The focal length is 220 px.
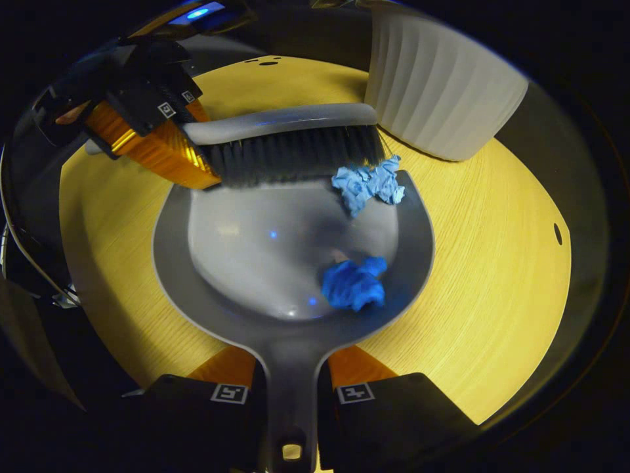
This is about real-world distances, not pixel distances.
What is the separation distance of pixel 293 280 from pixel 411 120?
222mm

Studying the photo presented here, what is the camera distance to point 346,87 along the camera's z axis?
0.288m

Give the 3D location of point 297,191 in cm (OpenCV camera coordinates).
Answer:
(-1.4, -4.2, 16.9)

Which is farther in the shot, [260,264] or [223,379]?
[260,264]

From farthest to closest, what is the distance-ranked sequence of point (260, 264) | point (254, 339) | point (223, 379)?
point (260, 264) → point (254, 339) → point (223, 379)

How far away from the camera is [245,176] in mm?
146

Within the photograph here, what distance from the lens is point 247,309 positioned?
0.133m

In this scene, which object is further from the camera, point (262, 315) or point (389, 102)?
point (389, 102)

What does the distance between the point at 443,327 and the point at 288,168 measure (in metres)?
0.193

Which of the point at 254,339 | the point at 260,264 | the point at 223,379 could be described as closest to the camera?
the point at 223,379

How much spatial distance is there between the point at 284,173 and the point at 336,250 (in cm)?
7.6

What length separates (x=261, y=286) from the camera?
0.141m

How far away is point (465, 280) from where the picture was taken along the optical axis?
15.6cm

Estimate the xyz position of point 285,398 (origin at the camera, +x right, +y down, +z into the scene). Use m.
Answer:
(-0.010, 0.083, 0.067)

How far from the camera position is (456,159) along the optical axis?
0.204 m

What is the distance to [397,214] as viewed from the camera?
0.543 ft

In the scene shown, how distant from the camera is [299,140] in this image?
13.6cm

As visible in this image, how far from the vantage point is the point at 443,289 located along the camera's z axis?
0.152m

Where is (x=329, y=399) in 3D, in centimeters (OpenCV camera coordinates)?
(0.9, 7.5, 6.2)

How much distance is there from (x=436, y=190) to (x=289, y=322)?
0.204m

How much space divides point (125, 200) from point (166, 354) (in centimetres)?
20.6

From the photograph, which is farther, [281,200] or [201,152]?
[281,200]

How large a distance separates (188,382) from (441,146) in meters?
0.304
